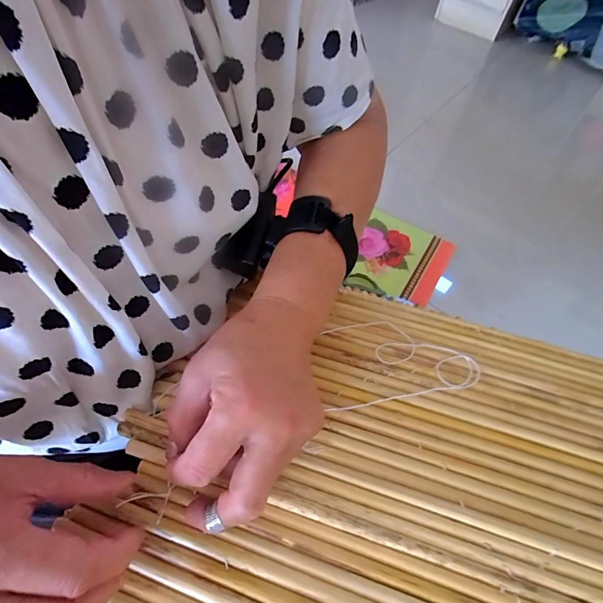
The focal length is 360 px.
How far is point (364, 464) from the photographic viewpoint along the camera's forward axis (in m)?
0.244

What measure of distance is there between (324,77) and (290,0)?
0.186ft

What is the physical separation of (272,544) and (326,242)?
0.201 m

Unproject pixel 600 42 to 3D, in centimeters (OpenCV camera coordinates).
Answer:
(93.1, -80.1, 119.3)

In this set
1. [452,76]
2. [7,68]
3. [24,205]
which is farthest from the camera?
[452,76]

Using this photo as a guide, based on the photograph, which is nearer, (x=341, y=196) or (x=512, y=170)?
(x=341, y=196)

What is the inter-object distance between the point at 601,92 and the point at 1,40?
1800 millimetres

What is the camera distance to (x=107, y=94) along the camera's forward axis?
0.165 m

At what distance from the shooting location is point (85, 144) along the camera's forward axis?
162mm

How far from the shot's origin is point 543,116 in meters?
1.429

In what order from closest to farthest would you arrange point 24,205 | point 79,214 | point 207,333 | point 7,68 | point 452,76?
point 7,68
point 24,205
point 79,214
point 207,333
point 452,76

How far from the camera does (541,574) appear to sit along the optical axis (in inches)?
8.15

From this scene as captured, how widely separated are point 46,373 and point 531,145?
1846mm

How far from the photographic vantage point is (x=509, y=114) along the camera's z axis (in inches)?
60.82

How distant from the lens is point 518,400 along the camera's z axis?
11.49 inches

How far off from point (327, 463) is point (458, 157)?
6.062ft

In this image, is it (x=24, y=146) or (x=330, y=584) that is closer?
(x=24, y=146)

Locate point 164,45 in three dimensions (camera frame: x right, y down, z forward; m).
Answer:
(-0.066, -0.121, 0.178)

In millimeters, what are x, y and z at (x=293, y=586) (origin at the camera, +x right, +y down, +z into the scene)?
(-5, 160, 193)

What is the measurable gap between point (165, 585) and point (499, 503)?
0.696ft

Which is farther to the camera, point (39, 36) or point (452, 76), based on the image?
point (452, 76)

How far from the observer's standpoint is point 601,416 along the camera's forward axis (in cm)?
29.0

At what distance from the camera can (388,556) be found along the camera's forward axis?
206 mm
